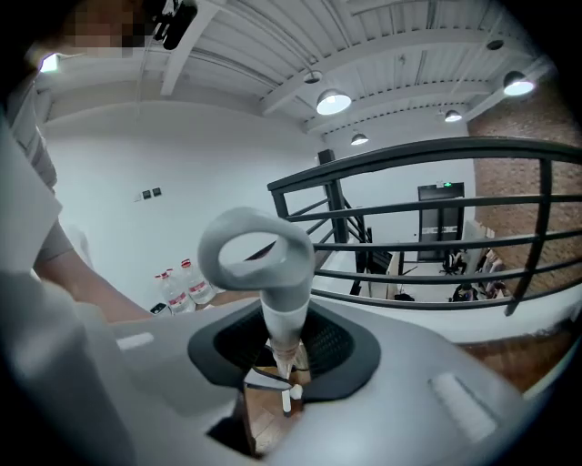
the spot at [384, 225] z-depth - 438 cm.
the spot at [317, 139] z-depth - 419 cm.
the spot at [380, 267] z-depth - 359 cm.
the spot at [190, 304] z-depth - 123 cm.
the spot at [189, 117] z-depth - 130 cm.
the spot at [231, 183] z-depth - 192 cm.
